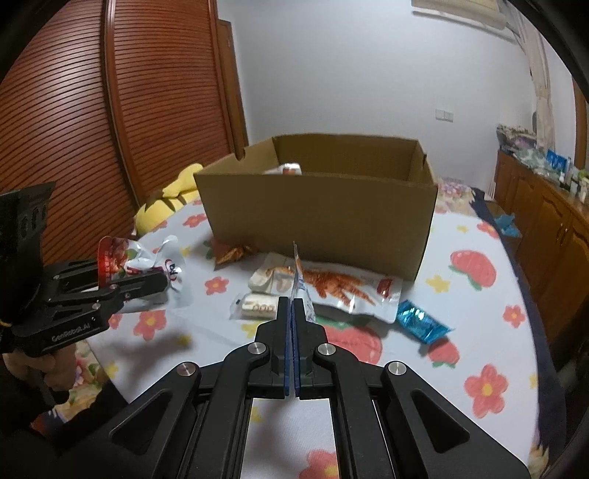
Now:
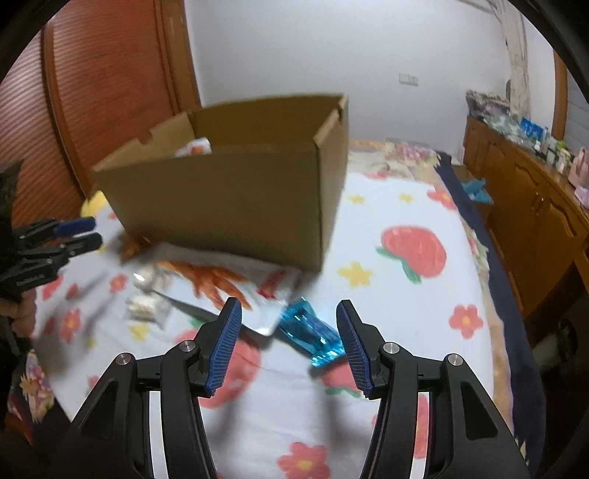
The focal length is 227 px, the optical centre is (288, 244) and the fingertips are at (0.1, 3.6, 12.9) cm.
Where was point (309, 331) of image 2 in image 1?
[420, 321]
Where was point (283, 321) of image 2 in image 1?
[398, 314]
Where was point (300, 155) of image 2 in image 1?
[417, 190]
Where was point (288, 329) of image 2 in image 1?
[402, 320]
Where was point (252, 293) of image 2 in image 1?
[373, 294]
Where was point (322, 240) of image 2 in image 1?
[421, 258]
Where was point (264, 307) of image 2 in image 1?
[385, 304]
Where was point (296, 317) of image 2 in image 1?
[410, 311]
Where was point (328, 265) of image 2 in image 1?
[418, 277]
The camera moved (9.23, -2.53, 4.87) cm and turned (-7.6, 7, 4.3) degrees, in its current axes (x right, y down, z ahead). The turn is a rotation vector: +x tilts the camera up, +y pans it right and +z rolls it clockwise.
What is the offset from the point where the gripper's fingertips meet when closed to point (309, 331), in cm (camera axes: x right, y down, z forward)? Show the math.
In image 1: (420, 321)
Lens distortion: too large to triangulate
Depth by eye ~ 15.5 cm
Right of the camera ~ 1.5 cm
Down from the camera ~ 6.3 cm
From the fingertips = (right, down, depth) - fingertips = (1.5, 6.3, 15.5) - (0.1, 3.6, 12.9) = (1.4, 2.7, 2.6) cm
Between the fingers? no
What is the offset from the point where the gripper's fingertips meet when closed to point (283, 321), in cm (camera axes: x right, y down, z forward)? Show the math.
In image 1: (398, 314)
Lens distortion: too large to triangulate
Depth by eye ~ 16.5 cm
Right of the camera ~ -0.4 cm
Down from the camera ~ 5.8 cm
From the fingertips = (right, down, depth) - fingertips = (-0.4, 5.8, 16.5) - (0.1, 3.6, 12.9) = (-0.5, 2.2, 3.6) cm
Between the fingers? no
